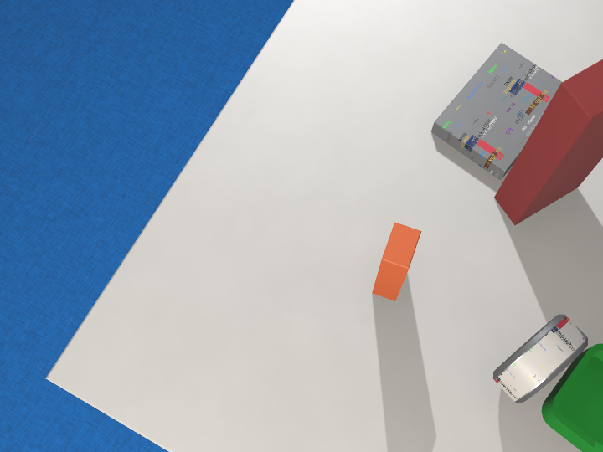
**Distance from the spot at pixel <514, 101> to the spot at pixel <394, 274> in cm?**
24.7 cm.

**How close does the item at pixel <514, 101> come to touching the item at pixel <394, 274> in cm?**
13.4 cm.

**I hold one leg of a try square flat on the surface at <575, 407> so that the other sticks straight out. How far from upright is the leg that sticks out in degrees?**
0 deg.

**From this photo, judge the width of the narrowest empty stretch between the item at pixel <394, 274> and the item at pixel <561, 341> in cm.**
10.9 cm.

